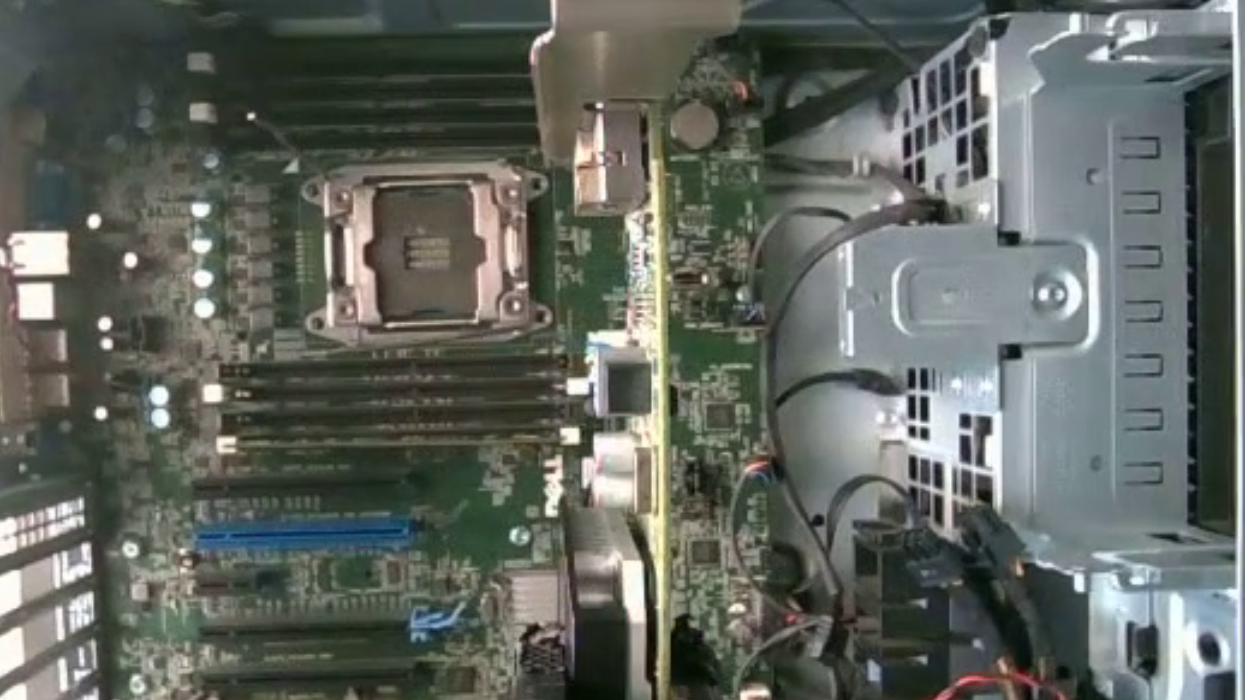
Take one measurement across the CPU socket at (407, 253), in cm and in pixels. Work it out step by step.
True size ≈ 8.4 cm
Edges: (326, 255), (528, 251)
Size in pixels = √((528 − 326)² + (255 − 251)²) = 202 px
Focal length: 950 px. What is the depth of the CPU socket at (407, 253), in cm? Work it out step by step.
Depth = focal length × true size / size in pixels = 950 × 8.4 / 202 = 39.5 cm
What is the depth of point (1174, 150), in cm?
32.4
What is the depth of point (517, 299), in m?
0.40
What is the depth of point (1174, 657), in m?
0.31
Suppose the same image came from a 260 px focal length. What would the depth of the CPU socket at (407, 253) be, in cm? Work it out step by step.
Depth = focal length × true size / size in pixels = 260 × 8.4 / 202 = 10.8 cm
